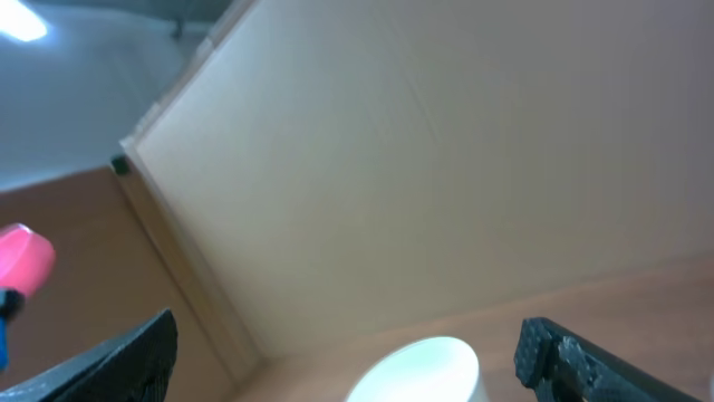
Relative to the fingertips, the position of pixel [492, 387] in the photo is lower.
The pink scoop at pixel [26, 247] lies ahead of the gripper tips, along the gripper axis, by 7.6 in.
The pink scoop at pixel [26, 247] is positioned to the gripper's left.
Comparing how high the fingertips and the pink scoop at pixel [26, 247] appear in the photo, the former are lower.
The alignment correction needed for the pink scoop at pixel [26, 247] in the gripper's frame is 11.3 in left and 3.8 in down.
